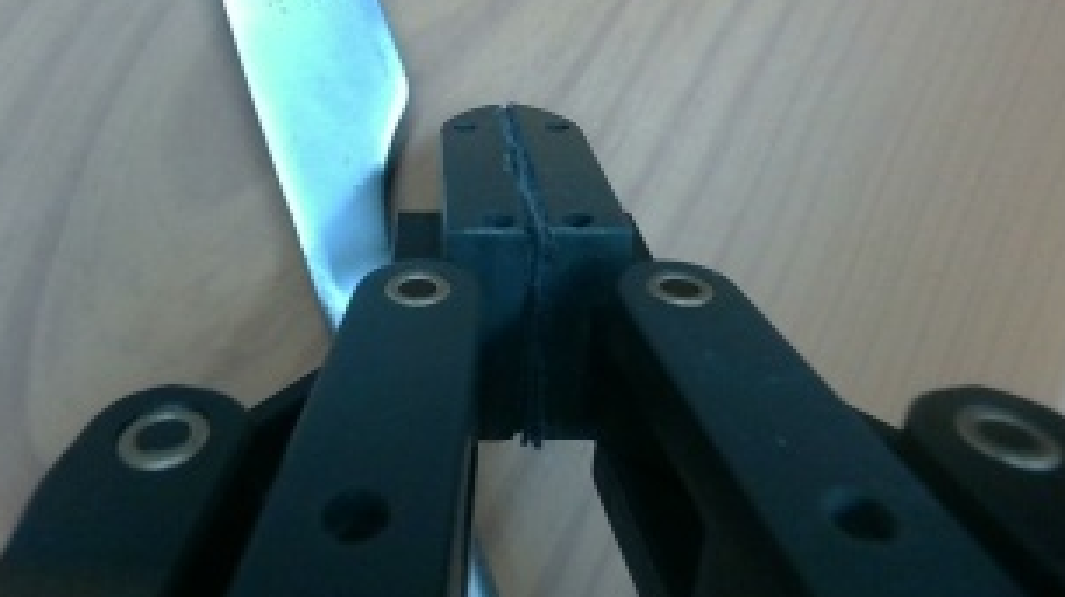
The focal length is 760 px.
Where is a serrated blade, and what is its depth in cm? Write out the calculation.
Position in the image: (319, 57)
Edge pixels: (241, 57), (380, 11)
Apparent span = √((380 - 241)² + (57 - 11)²) = 146 px
Actual span ≈ 2.1 cm
Depth = focal length · actual span / apparent span = 760 · 2.1 / 146 = 10.9 cm
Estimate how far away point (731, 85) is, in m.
0.125
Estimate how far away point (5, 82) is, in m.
0.102
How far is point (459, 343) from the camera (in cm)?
6.6
